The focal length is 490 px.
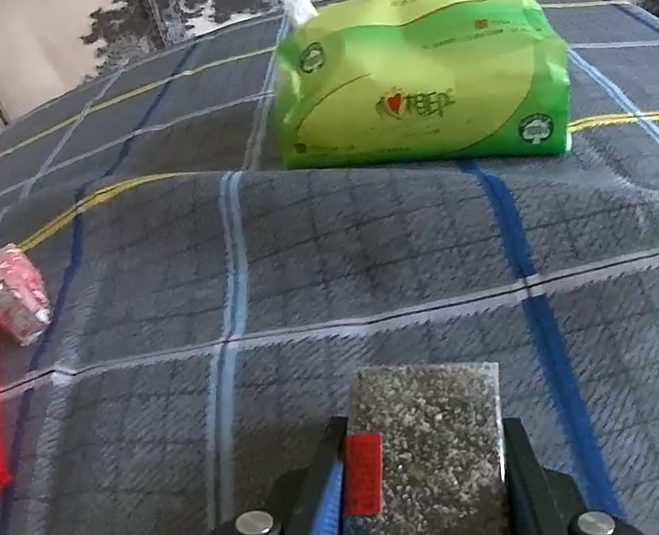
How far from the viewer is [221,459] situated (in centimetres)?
13.8

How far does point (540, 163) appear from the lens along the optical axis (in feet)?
0.66

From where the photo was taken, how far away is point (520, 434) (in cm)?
10.2

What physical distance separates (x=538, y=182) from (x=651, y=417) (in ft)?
0.31

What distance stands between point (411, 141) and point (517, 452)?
0.471 ft

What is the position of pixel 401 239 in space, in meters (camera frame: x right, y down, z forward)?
(0.025, -0.010, 0.172)

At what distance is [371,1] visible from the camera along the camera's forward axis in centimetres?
20.7

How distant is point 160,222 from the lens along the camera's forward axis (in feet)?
0.73

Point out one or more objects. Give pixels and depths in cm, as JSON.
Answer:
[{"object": "flat grey speckled packet", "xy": [432, 412], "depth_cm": 10.4}, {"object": "green tissue pack", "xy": [419, 78], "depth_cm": 19.0}, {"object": "pink packet", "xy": [12, 293], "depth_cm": 19.3}]

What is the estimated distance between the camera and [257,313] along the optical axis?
6.95 inches

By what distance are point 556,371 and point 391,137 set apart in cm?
12.0

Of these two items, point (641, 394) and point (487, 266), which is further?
point (487, 266)

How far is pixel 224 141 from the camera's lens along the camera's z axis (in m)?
0.29

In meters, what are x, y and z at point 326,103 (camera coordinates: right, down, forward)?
(-0.003, -0.070, 0.203)

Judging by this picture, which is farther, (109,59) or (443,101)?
(109,59)

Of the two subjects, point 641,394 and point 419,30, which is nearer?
point 641,394

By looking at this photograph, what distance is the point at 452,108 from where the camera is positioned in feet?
0.62

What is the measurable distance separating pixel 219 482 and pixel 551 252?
0.13 metres
